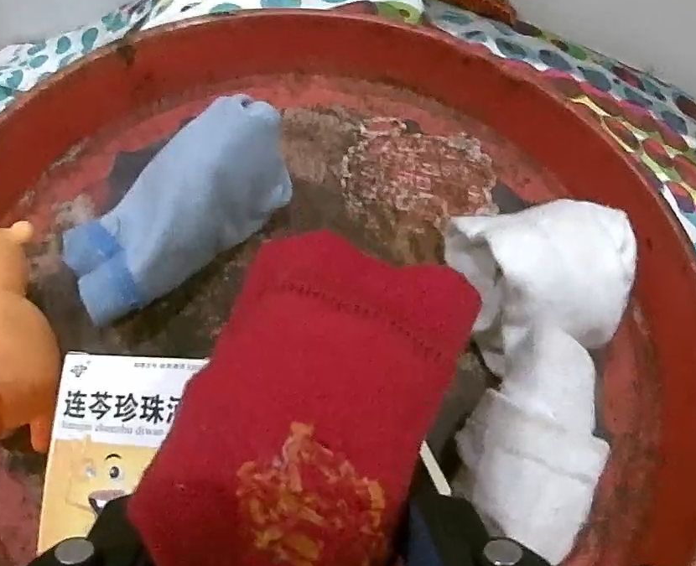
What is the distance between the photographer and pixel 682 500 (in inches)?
5.65

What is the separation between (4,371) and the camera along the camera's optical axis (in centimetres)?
11.6

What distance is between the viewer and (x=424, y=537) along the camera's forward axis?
8.7 cm

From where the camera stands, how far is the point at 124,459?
0.121 metres

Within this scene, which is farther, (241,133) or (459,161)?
(459,161)

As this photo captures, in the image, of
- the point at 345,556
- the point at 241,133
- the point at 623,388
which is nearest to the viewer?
the point at 345,556

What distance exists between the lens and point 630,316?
0.207 m

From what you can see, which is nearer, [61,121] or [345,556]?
[345,556]

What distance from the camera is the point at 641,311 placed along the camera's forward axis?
20.7 centimetres

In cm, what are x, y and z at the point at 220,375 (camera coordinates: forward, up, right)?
(9.9, -1.8, -2.5)

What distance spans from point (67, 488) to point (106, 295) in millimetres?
61

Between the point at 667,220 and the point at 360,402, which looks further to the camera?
the point at 667,220

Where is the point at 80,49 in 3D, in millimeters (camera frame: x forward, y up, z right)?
(438, 246, -266)

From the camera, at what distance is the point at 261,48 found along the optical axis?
0.804 ft

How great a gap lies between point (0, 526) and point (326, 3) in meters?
0.311

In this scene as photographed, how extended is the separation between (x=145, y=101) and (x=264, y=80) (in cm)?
6.3

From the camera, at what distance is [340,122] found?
247 mm

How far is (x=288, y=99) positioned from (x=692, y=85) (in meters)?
0.334

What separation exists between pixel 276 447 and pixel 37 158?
191 mm

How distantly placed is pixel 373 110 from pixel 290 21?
6.3 cm

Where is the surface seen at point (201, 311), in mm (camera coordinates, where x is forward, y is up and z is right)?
(182, -10, -53)

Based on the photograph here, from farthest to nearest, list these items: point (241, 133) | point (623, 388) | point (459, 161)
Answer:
point (459, 161), point (623, 388), point (241, 133)

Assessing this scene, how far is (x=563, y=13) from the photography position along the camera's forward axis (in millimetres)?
338
